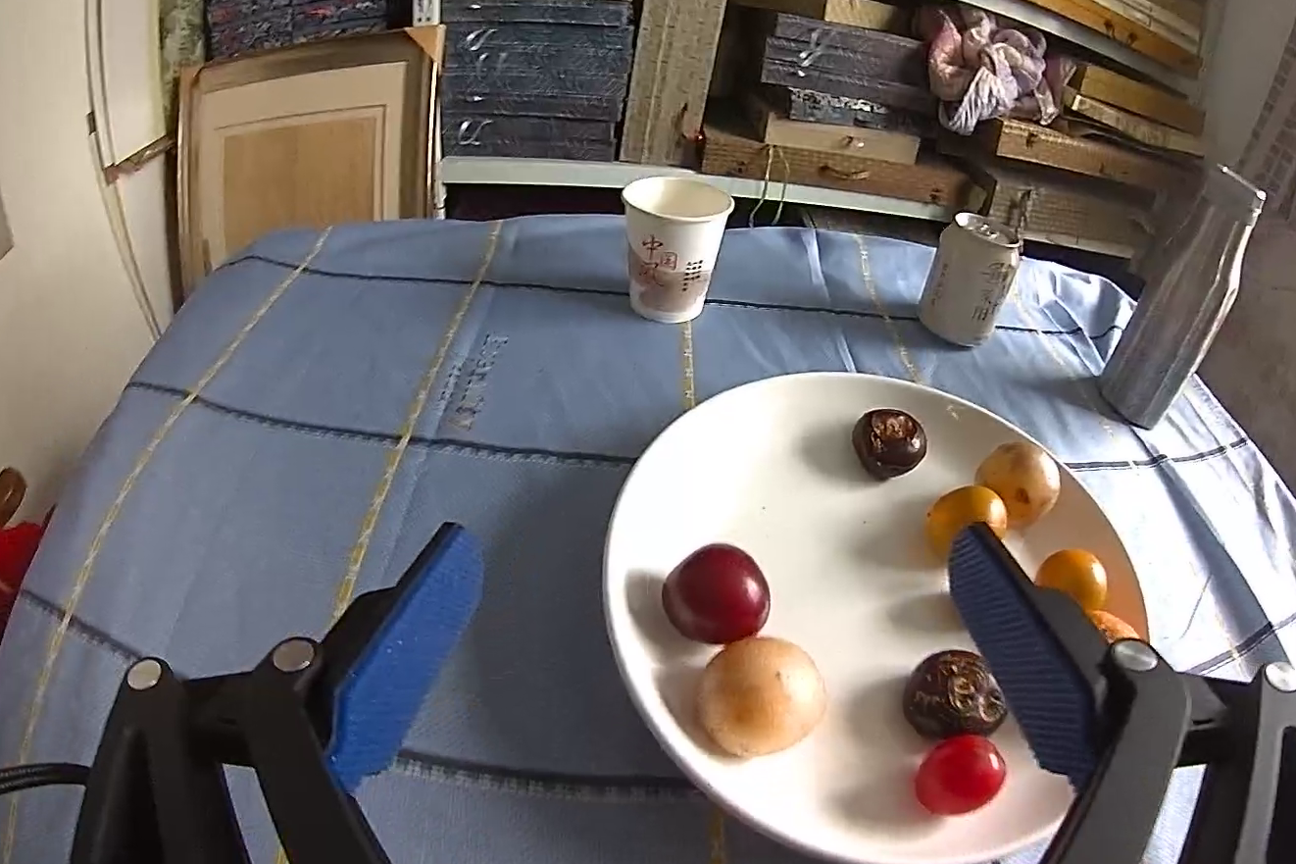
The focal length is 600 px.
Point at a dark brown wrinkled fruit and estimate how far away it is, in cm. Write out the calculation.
Position in the image: (888, 438)
Endpoints: (873, 410), (905, 473)
Span in the image = √((905 − 873)² + (473 − 410)²) = 71 px
True span ≈ 3.8 cm
Distance = focal length × true span ÷ span in the image = 600 × 3.8 ÷ 71 = 32.1 cm
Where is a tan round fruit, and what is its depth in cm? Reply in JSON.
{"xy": [763, 690], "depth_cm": 17.8}
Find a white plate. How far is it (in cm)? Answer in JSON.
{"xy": [758, 470], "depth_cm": 29.8}
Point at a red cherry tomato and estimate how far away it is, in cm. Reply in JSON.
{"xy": [965, 771], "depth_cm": 15.9}
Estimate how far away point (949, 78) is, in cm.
107.9
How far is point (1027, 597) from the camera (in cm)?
8.3
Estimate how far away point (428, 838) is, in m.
0.144
